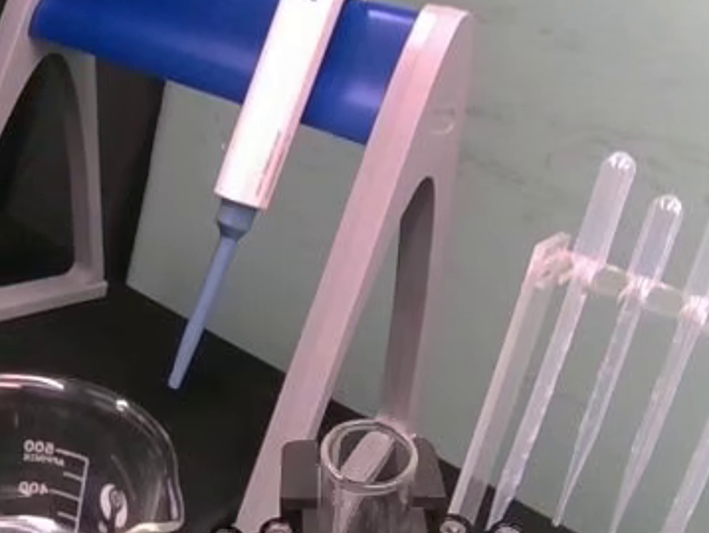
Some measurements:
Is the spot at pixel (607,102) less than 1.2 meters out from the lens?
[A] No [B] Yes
B
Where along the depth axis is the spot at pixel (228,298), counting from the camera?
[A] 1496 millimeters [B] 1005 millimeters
B
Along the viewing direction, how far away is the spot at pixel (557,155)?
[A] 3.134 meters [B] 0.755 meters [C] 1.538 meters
B
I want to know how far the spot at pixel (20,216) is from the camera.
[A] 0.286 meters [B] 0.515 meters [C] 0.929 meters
C
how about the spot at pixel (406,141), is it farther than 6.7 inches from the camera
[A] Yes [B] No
A
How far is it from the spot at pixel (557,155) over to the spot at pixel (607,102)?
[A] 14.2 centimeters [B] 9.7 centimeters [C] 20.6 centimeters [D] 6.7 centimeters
D
